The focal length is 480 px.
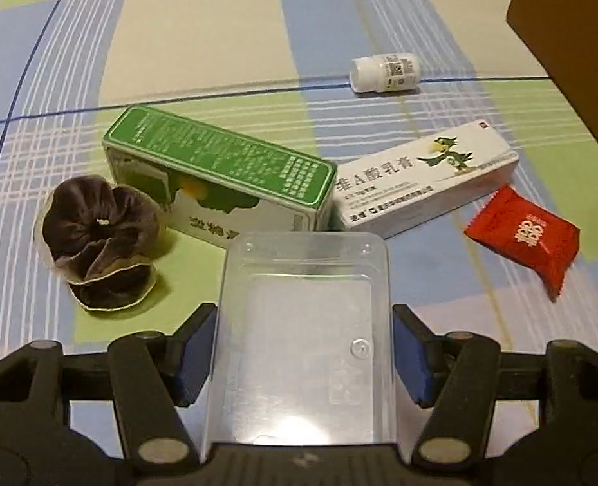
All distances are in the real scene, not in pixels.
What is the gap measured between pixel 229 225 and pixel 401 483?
0.613ft

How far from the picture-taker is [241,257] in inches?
6.07

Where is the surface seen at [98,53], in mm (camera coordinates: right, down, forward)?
(-162, -149, 339)

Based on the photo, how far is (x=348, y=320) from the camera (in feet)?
0.462

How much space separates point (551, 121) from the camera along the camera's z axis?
1.077 ft

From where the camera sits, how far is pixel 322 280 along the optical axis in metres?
0.147

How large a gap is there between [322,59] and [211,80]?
8.7 cm

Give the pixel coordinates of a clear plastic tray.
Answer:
(303, 335)

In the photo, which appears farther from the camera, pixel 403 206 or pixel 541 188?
pixel 541 188

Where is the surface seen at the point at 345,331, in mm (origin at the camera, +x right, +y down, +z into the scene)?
(14, 26, 139)

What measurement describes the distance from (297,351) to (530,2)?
388mm

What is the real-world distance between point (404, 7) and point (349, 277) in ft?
1.133

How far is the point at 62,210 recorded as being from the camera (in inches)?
8.19

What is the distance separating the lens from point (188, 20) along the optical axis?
0.365 m

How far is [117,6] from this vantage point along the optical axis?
37.4cm

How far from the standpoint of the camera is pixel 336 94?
0.326 m

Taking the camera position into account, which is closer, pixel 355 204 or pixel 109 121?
pixel 355 204

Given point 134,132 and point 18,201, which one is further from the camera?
point 18,201
